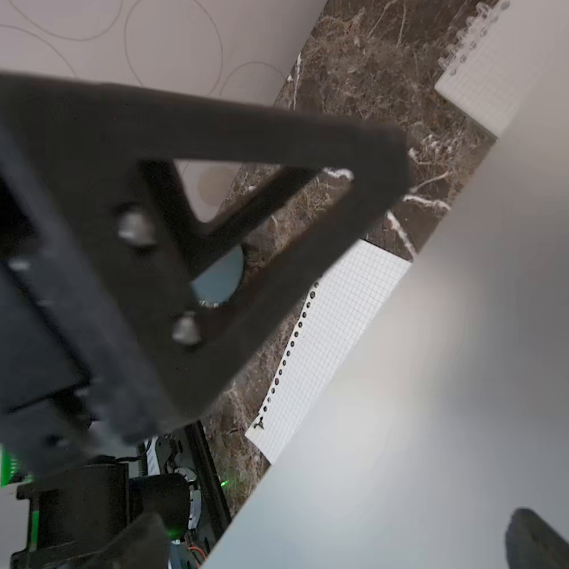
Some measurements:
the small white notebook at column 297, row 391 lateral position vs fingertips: 3.5 cm left
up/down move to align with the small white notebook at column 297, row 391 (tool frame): 12.2 cm down
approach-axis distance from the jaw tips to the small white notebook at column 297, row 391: 21.7 cm
